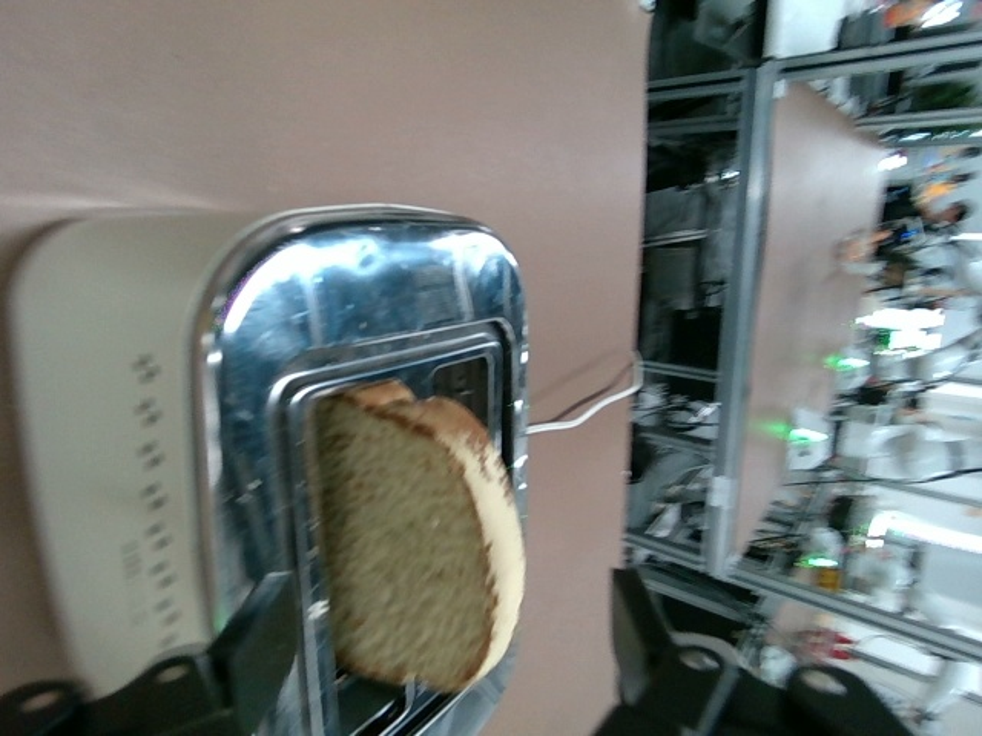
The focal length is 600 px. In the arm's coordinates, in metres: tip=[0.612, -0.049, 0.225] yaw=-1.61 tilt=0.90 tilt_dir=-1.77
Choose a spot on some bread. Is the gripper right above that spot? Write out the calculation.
Bread: pixel (410, 489)
Spot straight below the gripper: (336, 530)
Error right in the picture: about 0.010 m
Error up in the picture: about 0.017 m
Picture right, in the arm's axes = (cos(yaw), sin(yaw)) = (cos(-1.61), sin(-1.61)) = (-0.039, -0.999)
Picture up, in the arm's axes = (-sin(yaw), cos(yaw)) = (0.999, -0.039)
Move = error right * picture right + error up * picture up = 0.010 * (-0.039, -0.999) + 0.017 * (0.999, -0.039) = (0.017, -0.011) m
New position = tip + move = (0.612, -0.049) + (0.017, -0.011) = (0.629, -0.060) m
Distance to move = sqrt(0.017^2 + (-0.011)^2) = 0.02025 m
Lined up (within 0.02 m)? 0.02025 >= 0.02, so no
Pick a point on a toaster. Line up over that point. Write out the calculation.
Toaster: pixel (178, 338)
Spot straight below the gripper: (336, 530)
Error right in the picture: about -0.038 m
Error up in the picture: about 0.070 m
Picture right, in the arm's axes = (cos(yaw), sin(yaw)) = (cos(-1.61), sin(-1.61)) = (-0.039, -0.999)
Picture up, in the arm's axes = (-sin(yaw), cos(yaw)) = (0.999, -0.039)
Move = error right * picture right + error up * picture up = -0.038 * (-0.039, -0.999) + 0.070 * (0.999, -0.039) = (0.071, 0.035) m
New position = tip + move = (0.612, -0.049) + (0.071, 0.035) = (0.683, -0.014) m
Distance to move = sqrt(0.071^2 + 0.035^2) = 0.079 m
Lined up before moving (within 0.02 m)? 0.079 >= 0.02, so no
